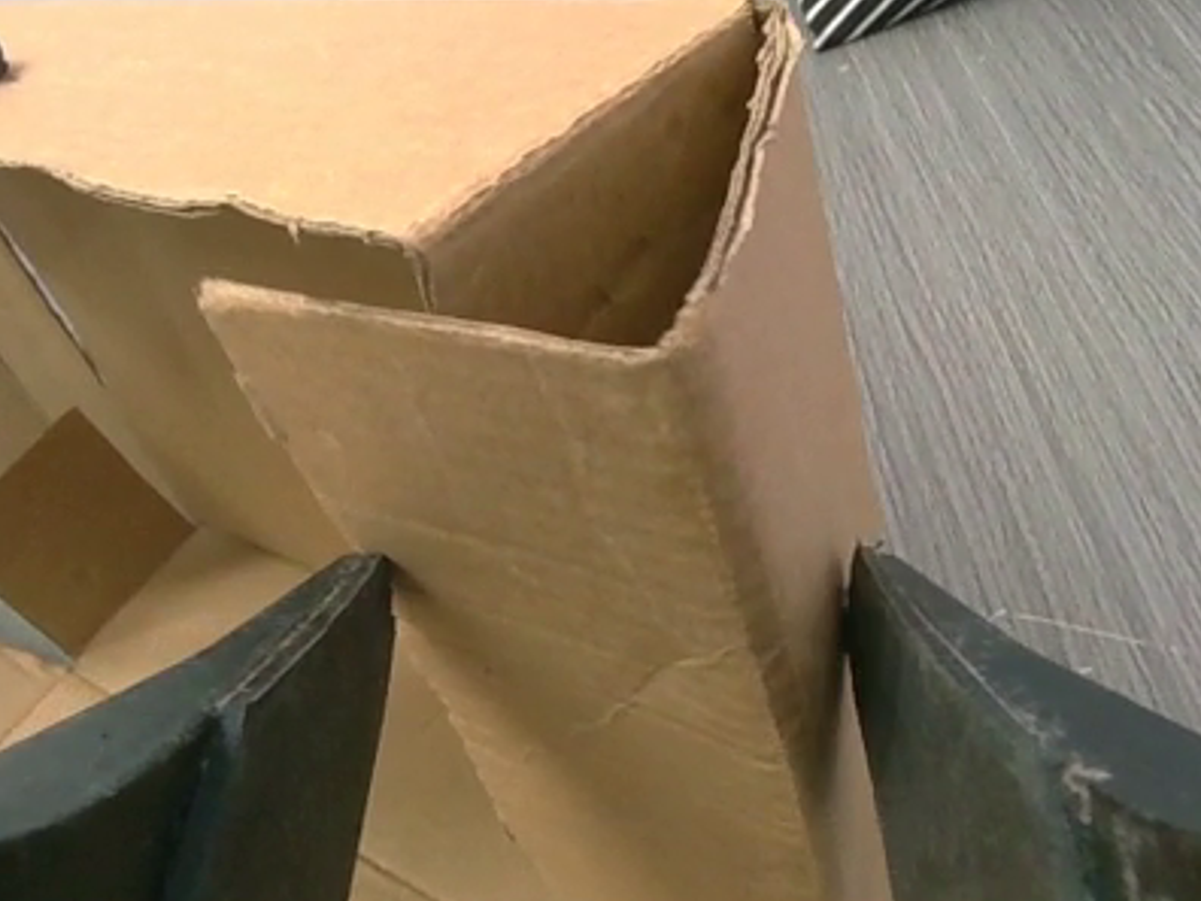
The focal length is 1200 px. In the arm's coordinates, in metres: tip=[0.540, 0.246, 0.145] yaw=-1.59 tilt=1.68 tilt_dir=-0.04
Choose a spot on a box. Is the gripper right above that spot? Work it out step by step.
Box: pixel (577, 268)
Where the gripper would land: (609, 569)
Error right in the picture ≈ 0.008 m (as if seen from straight overhead; perspective puts the point's pixel left of the landing spot)
Error up in the picture ≈ 0.004 m
Picture right, in the arm's axes = (cos(yaw), sin(yaw)) = (cos(-1.59), sin(-1.59)) = (-0.019, -1.000)
Picture up, in the arm's axes = (-sin(yaw), cos(yaw)) = (1.000, -0.019)
Move = error right * picture right + error up * picture up = 0.008 * (-0.019, -1.000) + 0.004 * (1.000, -0.019) = (0.004, -0.008) m
New position = tip + move = (0.540, 0.246) + (0.004, -0.008) = (0.544, 0.238) m
Distance to move = sqrt(0.004^2 + (-0.008)^2) = 0.009 m
Lined up (within 0.02 m)? 0.009 < 0.02, so yes
